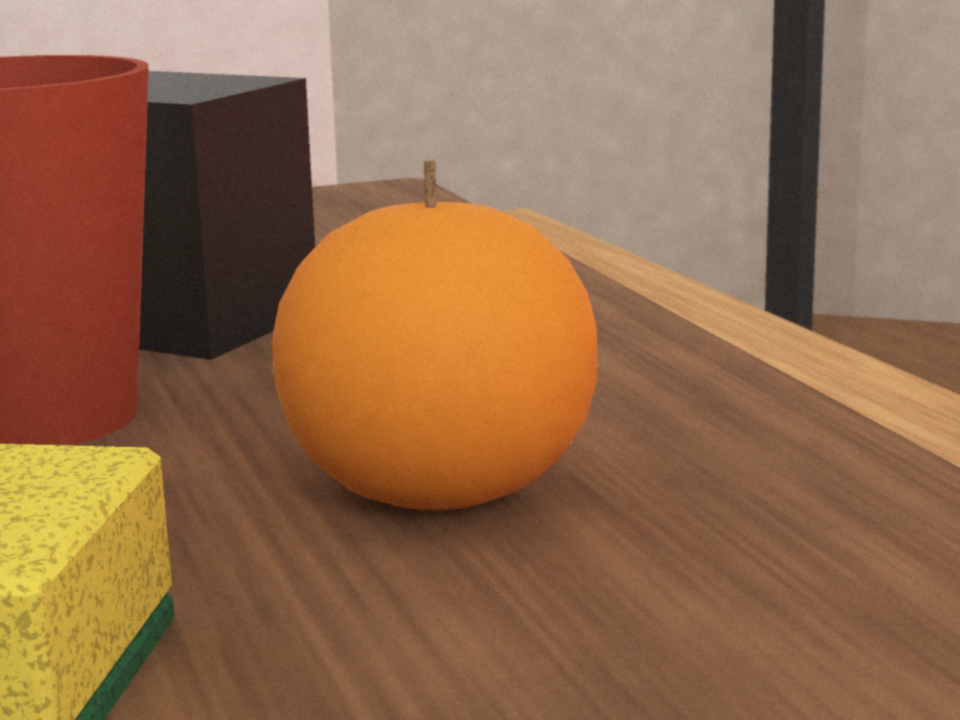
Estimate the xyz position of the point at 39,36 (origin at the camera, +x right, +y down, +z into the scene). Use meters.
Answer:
(-0.237, -0.174, 0.871)

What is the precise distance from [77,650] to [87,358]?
0.155 m

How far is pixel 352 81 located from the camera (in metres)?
3.158

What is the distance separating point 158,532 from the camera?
0.306 metres

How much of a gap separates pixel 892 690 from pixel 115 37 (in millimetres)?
702

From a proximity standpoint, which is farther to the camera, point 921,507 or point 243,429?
point 243,429

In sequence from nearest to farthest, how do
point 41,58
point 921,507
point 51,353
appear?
1. point 921,507
2. point 51,353
3. point 41,58

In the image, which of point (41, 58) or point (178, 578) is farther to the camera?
point (41, 58)

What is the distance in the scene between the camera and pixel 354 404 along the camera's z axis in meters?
0.336

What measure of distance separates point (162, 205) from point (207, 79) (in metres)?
0.058

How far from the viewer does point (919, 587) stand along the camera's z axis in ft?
1.063

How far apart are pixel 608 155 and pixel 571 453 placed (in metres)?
2.674

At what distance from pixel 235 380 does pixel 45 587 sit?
0.213 m

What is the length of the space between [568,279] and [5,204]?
0.452ft

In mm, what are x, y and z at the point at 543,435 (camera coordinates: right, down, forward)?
(14, 16, 346)

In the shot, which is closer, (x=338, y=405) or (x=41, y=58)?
(x=338, y=405)

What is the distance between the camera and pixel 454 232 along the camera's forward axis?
0.344m

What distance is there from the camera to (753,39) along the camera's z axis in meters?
2.886

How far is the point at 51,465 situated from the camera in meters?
0.299

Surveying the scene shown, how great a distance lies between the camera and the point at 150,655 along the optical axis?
0.304m

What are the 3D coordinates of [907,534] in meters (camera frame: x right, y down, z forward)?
(0.092, 0.038, 0.349)

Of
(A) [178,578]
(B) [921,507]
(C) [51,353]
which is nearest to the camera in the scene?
(A) [178,578]

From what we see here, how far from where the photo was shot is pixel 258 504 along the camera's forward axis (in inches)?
14.72
